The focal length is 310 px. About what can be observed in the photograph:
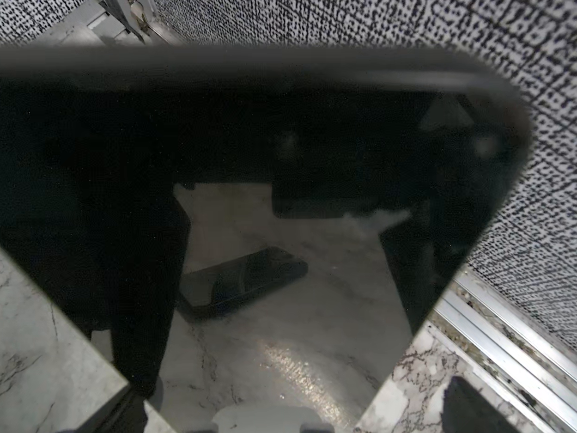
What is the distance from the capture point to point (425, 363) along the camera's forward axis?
0.603ft

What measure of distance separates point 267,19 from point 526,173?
18.0 centimetres

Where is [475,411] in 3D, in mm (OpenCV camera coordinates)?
(48, 47, 79)

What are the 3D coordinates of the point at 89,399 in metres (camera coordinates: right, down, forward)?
(-0.115, 0.100, 0.175)

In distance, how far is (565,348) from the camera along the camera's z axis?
22.6cm

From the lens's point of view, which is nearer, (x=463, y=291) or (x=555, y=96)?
(x=555, y=96)

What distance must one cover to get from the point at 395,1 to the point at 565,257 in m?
0.161

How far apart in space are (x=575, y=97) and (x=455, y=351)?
137 millimetres

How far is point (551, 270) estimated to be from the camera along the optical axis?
19.0 cm

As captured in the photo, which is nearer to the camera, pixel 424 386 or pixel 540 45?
pixel 540 45

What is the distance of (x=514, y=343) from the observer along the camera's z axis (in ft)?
0.758

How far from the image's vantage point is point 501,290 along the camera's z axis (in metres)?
0.236

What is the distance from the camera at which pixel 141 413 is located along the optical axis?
0.301ft

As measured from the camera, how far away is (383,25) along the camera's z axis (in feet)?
0.521

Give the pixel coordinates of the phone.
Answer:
(213, 175)

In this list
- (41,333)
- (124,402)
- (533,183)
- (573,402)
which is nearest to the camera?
(124,402)

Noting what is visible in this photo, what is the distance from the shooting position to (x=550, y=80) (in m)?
0.125
